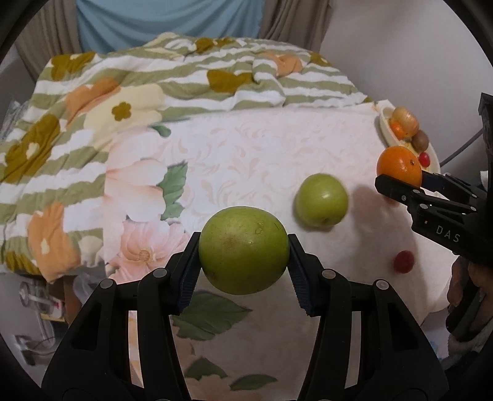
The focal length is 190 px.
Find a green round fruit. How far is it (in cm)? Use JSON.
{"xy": [243, 245], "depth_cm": 8.4}
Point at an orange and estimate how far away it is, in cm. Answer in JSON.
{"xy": [397, 162], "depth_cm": 13.4}
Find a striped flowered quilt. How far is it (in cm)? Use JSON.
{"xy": [83, 169], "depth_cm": 38.0}
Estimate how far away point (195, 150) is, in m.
0.218
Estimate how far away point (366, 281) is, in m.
0.164
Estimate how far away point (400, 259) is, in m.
0.163
